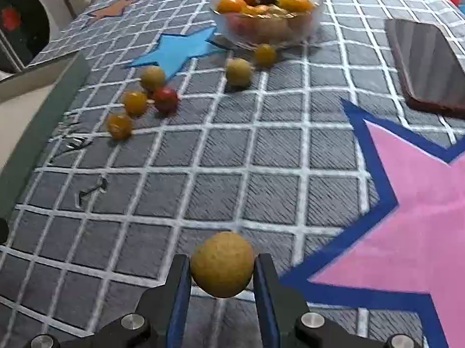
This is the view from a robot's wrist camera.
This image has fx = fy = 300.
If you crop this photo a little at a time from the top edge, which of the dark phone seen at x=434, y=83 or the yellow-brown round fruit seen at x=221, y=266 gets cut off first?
the dark phone
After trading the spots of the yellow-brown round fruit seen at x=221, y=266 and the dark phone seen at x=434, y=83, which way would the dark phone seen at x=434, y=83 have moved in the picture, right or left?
left
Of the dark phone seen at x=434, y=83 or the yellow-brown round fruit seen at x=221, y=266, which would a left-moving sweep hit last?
the yellow-brown round fruit
